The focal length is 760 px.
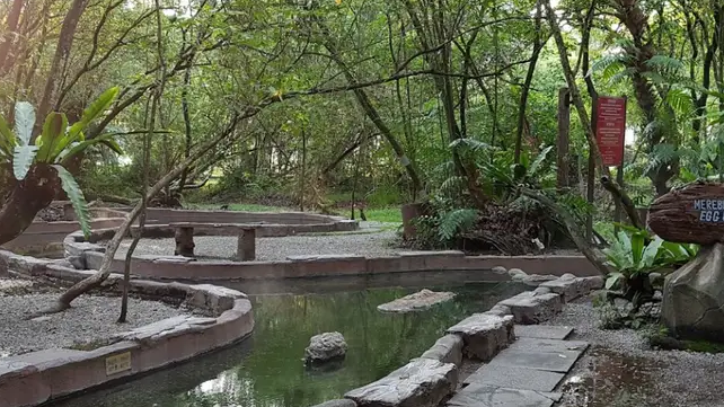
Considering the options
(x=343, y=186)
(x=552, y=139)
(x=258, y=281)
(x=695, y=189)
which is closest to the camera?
(x=695, y=189)

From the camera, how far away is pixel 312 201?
62.8ft

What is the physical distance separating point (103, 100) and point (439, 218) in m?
6.10

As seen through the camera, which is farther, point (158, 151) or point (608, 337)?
point (158, 151)

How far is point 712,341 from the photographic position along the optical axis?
581 centimetres

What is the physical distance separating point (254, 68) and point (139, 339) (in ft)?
9.11

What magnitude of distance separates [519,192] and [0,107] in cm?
685

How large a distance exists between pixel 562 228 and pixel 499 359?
603 centimetres

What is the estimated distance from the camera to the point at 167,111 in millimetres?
17365

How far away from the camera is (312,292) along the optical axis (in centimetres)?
893

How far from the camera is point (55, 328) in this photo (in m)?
6.24

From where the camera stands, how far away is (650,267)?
22.1 ft

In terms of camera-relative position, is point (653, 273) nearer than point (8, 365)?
No

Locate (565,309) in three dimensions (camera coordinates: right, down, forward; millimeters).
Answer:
(2005, 1046, 7497)

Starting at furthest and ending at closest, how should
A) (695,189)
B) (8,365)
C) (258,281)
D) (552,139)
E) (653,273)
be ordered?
(552,139)
(258,281)
(653,273)
(695,189)
(8,365)

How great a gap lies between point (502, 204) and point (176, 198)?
990 cm

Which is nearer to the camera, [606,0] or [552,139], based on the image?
[606,0]

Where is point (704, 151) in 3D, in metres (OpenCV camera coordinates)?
(4.16, -0.63, 9.32)

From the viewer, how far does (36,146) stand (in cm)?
604

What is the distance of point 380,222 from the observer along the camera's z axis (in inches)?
653

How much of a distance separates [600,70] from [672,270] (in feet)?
20.8

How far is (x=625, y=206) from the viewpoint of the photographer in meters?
7.29

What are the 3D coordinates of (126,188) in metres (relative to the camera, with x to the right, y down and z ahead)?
(-6.19, -0.38, 19.97)
